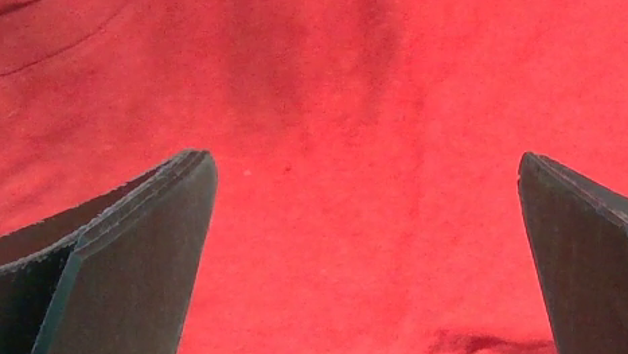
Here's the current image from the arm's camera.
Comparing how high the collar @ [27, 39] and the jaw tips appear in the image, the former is higher.
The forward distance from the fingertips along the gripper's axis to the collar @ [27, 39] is 5.5 cm.
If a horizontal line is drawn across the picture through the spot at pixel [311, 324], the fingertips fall above it.
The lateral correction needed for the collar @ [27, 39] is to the left.
